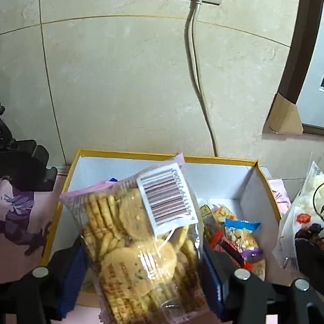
[request] From where the camera stands, is the point at (310, 145) or the pink patterned tablecloth at pixel (9, 245) closer?
[reply] pink patterned tablecloth at pixel (9, 245)
[request] Check: the point at (87, 62) nearer than 20 cm to camera? (yes/no)
[reply] no
[request] distance from camera to the point at (72, 259), in cm?
[reply] 7.9
[request] what is the distance from camera to the point at (225, 155) minus the distance to the point at (196, 54)
I need it in cm.
[reply] 19.2
[request] Estimate the distance between the camera and the point at (206, 131). I need it in cm.
[reply] 46.9
[request] Are the camera and the point at (284, 132) less than 20 cm apart? (yes/no)
[reply] no
[request] Length of the straight line joining the pink patterned tablecloth at pixel (9, 245) and the point at (87, 62), in cm?
[reply] 36.4
